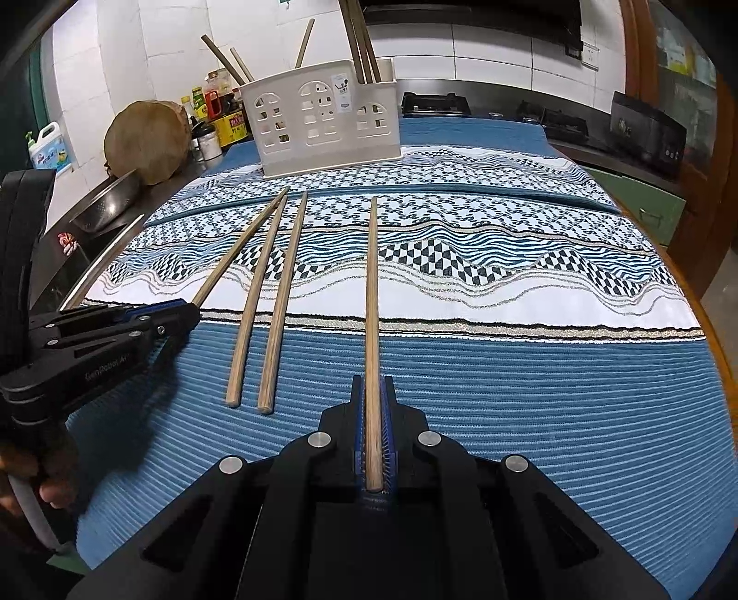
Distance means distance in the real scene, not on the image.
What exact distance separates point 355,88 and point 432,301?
0.275 m

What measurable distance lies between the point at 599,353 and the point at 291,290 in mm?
198

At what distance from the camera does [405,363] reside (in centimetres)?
13.9

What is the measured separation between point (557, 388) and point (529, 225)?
149 mm

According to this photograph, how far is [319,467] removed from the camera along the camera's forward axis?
6.5 centimetres

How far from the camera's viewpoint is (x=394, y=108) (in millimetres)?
278

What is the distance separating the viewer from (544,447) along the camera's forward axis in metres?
0.099

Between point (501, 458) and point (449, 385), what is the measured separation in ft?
0.141

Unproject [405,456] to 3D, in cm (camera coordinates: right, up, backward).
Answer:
(1.0, -3.9, -7.0)

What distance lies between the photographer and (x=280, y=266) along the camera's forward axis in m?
0.204

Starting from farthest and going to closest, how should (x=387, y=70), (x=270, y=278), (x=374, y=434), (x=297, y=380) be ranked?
1. (x=387, y=70)
2. (x=270, y=278)
3. (x=297, y=380)
4. (x=374, y=434)

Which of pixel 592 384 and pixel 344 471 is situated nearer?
pixel 344 471

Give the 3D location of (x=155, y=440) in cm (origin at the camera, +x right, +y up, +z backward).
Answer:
(-12.3, -7.3, -11.9)

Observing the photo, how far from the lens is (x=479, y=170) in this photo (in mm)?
286

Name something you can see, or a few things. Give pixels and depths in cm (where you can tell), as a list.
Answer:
- white utensil holder (323, 117): 28.1 cm
- dark appliance (645, 134)
- metal bowl (108, 203)
- stove (436, 104): 67.7 cm
- round wooden board (147, 136)

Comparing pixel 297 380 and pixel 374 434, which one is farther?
pixel 297 380

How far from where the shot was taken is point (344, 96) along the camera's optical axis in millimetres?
260

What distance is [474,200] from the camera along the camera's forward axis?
0.238 meters
